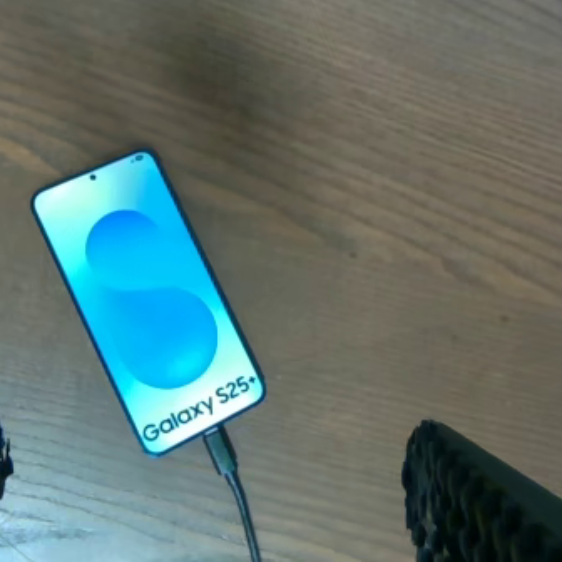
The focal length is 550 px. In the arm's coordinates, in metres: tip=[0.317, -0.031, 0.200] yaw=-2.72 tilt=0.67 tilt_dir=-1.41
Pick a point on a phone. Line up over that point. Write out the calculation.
Phone: pixel (151, 301)
Going straight down, the gripper lands at: (126, 393)
Offset right in the image ~ 0.011 m
Offset up in the image ~ 0.050 m
Image right, in the arm's axes = (cos(yaw), sin(yaw)) = (cos(-2.72), sin(-2.72)) = (-0.912, -0.409)
Image up, in the arm's axes = (-sin(yaw), cos(yaw)) = (0.409, -0.912)
Move = offset right * image right + offset up * image up = 0.011 * (-0.912, -0.409) + 0.050 * (0.409, -0.912) = (0.010, -0.050) m
Target = tip + move = (0.317, -0.031) + (0.010, -0.050) = (0.327, -0.081) m
Distance to move = sqrt(0.010**2 + (-0.050)**2) = 0.051 m
Lined up before moving (within 0.02 m)? 0.051 >= 0.02, so no
